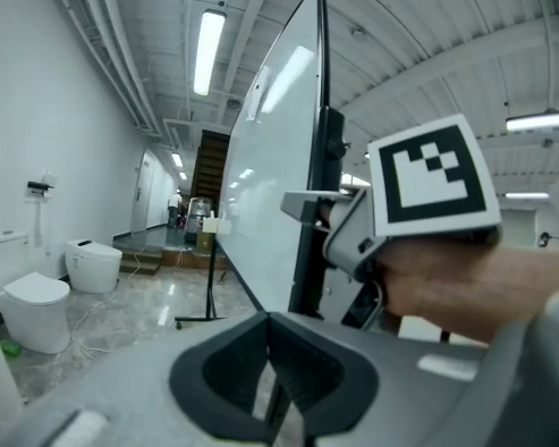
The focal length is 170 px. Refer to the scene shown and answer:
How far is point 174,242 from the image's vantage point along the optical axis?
290.4 cm

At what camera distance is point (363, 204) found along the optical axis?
113 mm

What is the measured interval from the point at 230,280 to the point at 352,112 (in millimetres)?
2852

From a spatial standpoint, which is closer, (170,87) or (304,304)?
(304,304)

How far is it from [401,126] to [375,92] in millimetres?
883

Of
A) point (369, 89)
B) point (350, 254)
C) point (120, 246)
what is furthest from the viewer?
point (120, 246)

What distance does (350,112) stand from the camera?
1.96m

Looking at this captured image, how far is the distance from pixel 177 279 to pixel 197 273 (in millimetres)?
404

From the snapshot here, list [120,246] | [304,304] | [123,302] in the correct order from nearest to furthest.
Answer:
[304,304] → [123,302] → [120,246]

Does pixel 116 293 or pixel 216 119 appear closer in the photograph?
pixel 116 293

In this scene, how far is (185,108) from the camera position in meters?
2.28

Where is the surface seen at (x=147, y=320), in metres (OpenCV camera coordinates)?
(-1.055, 0.796, 1.034)

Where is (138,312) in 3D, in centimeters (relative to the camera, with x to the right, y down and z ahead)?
(-120.2, 77.7, 108.5)

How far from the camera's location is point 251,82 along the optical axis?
1768 mm

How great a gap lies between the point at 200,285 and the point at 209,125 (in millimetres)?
2547

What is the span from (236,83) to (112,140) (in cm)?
186.3

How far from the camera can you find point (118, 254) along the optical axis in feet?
4.19

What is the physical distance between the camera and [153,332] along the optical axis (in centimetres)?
92.9

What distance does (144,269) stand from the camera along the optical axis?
6.094 feet

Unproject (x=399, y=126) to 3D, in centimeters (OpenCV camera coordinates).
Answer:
(180.4, -143.1, 211.6)

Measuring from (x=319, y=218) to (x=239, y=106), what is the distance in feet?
7.43

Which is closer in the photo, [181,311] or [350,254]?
[350,254]

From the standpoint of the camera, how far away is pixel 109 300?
1.05 meters
